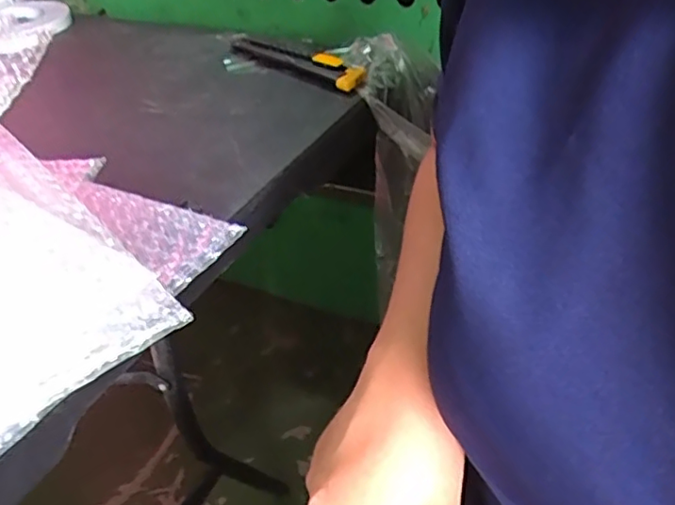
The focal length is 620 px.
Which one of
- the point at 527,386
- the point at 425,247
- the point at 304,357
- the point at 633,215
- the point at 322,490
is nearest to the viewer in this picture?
the point at 633,215

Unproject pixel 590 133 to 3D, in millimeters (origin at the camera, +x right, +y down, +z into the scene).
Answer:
(84, -39, 204)

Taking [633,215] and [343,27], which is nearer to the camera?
[633,215]

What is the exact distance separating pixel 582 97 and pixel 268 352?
1.090 m

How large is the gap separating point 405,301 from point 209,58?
0.378m

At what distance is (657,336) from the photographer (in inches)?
7.35

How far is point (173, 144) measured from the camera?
1.500ft

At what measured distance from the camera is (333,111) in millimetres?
497

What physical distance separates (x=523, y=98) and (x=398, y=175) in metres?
0.339

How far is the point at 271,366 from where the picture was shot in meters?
1.253

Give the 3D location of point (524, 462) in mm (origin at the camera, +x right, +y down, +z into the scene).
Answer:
(66, 74, 218)

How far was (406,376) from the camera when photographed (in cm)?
30.5

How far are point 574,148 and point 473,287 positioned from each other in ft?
0.202

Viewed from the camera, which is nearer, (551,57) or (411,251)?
(551,57)

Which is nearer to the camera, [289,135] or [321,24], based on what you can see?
[289,135]

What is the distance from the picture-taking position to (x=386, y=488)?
0.291 m

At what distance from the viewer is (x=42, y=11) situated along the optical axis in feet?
2.422

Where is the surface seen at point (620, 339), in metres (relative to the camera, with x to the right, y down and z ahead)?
(0.090, 0.028, 0.196)

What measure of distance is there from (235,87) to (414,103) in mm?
173

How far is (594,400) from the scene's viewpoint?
20.1 centimetres

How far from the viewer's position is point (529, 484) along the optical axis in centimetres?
21.7

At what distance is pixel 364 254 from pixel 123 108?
94.7cm

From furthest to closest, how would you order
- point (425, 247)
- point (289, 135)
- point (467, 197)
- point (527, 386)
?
point (289, 135)
point (425, 247)
point (467, 197)
point (527, 386)
